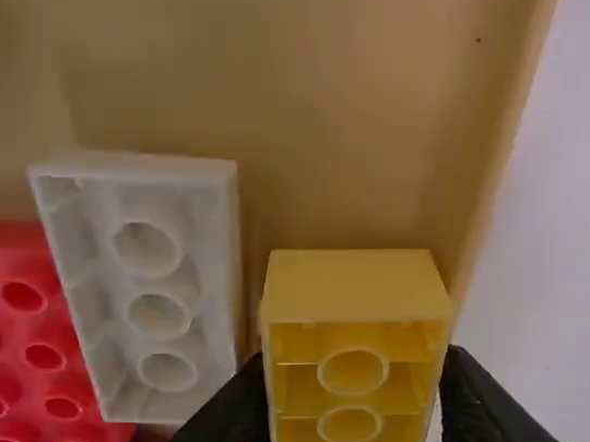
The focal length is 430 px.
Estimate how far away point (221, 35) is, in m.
0.070
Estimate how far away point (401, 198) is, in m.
0.085
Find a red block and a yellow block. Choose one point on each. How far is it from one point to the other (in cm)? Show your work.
Red block: at (42, 327), depth ≈ 8.6 cm
Yellow block: at (360, 288), depth ≈ 7.3 cm
Difference in the image plane ≈ 6.6 cm
Depth difference = 8.6 - 7.3 = 1.3 cm
Total distance = √(difference in the image plane² + depth difference²) = √(6.6² + 1.3²) = 6.7 cm
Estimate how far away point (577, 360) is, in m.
0.111
